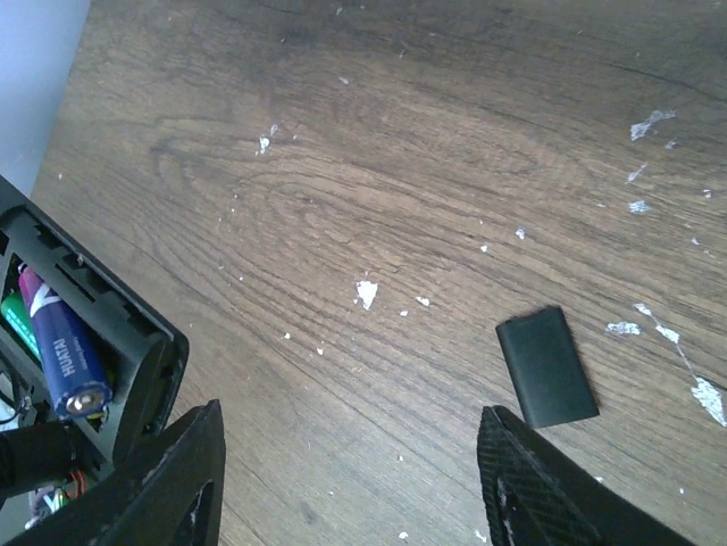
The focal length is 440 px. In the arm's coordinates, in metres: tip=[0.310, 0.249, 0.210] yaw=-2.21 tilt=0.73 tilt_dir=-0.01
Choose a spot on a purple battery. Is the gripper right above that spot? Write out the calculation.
Purple battery: at (80, 387)
Where the gripper would land: (517, 370)
Error right in the picture ≈ -0.044 m
Error up in the picture ≈ 0.011 m (measured parallel to the ground, though from here the point appears below the landing spot)
Picture right, in the arm's axes = (cos(yaw), sin(yaw)) = (cos(-2.21), sin(-2.21)) = (-0.597, -0.803)
Picture up, in the arm's axes = (-sin(yaw), cos(yaw)) = (0.803, -0.597)
Move = error right * picture right + error up * picture up = -0.044 * (-0.597, -0.803) + 0.011 * (0.803, -0.597) = (0.035, 0.029) m
Target = tip + move = (0.310, 0.249) + (0.035, 0.029) = (0.345, 0.278) m
Distance to move = sqrt(0.035^2 + 0.029^2) = 0.045 m
Lined up (within 0.02 m)? 0.045 >= 0.02, so no
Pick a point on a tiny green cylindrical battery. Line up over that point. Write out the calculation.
Tiny green cylindrical battery: at (21, 329)
Where the gripper would land: (517, 370)
Error right in the picture ≈ -0.078 m
Error up in the picture ≈ 0.022 m
Picture right, in the arm's axes = (cos(yaw), sin(yaw)) = (cos(-2.21), sin(-2.21)) = (-0.597, -0.803)
Picture up, in the arm's axes = (-sin(yaw), cos(yaw)) = (0.803, -0.597)
Move = error right * picture right + error up * picture up = -0.078 * (-0.597, -0.803) + 0.022 * (0.803, -0.597) = (0.064, 0.050) m
Target = tip + move = (0.310, 0.249) + (0.064, 0.050) = (0.374, 0.299) m
Distance to move = sqrt(0.064^2 + 0.050^2) = 0.081 m
Already lined up (within 0.02 m)? 0.081 >= 0.02, so no
